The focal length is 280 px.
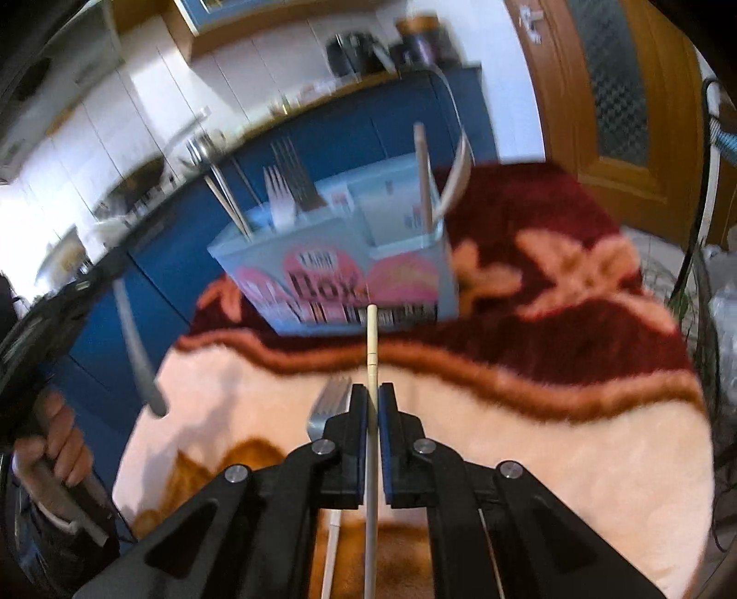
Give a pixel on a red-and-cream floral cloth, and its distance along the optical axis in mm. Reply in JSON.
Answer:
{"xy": [553, 332], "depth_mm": 162}

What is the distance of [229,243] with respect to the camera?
23.7 cm

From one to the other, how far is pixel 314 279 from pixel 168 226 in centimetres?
64.1

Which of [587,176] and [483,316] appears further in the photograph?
[587,176]

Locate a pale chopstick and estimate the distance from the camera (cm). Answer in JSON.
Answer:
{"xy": [372, 341], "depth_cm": 14.3}

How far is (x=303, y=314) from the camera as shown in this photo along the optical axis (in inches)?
9.30

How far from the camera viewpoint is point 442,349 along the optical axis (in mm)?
192

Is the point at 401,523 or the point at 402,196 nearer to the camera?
the point at 401,523

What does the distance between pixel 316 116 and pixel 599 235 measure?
80.4 centimetres

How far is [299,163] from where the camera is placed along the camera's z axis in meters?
0.16

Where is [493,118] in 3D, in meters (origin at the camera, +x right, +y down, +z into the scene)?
(0.641, -1.043, 1.081)

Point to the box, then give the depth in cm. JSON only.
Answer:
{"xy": [350, 272], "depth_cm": 19.0}

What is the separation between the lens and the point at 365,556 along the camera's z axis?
3.62 inches

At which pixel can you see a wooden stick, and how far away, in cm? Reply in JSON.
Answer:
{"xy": [423, 175], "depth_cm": 12.1}

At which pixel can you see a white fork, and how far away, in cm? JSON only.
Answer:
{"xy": [279, 203], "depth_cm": 22.4}

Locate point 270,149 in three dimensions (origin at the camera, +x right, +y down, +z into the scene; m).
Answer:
(-0.274, -0.474, 0.647)

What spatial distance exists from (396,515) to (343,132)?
0.94 meters

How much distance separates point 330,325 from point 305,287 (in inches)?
1.72

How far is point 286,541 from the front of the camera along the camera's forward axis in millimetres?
44

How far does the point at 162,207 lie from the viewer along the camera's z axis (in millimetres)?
536

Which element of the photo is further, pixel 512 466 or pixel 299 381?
pixel 299 381

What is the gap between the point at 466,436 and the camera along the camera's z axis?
0.478ft
